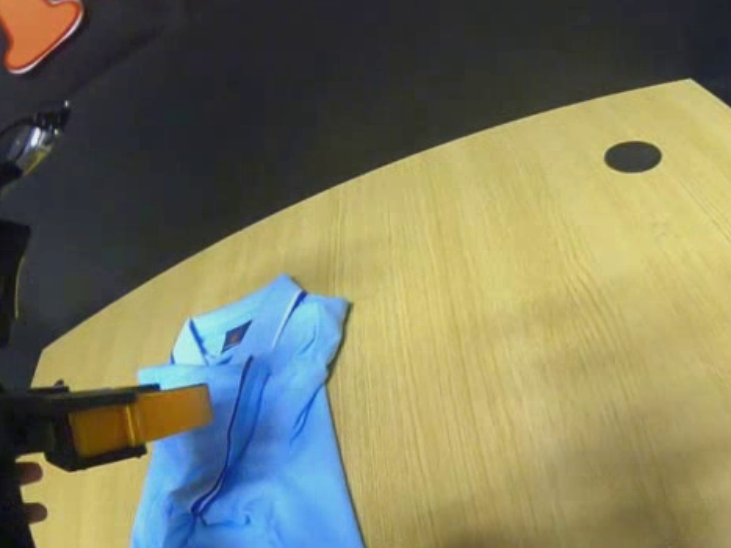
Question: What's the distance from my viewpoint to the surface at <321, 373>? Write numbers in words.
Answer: thirty-nine centimetres

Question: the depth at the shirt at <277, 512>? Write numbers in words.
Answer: thirty-two centimetres

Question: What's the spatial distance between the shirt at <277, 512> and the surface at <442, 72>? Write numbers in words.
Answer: forty-seven centimetres

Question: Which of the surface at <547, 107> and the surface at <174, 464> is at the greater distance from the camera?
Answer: the surface at <547, 107>

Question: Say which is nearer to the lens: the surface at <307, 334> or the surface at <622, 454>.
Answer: the surface at <622, 454>

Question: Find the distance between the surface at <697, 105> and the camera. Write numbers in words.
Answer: forty-four centimetres

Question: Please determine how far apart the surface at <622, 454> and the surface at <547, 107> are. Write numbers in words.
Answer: forty-four centimetres

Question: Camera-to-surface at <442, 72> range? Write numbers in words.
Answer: forty-eight centimetres

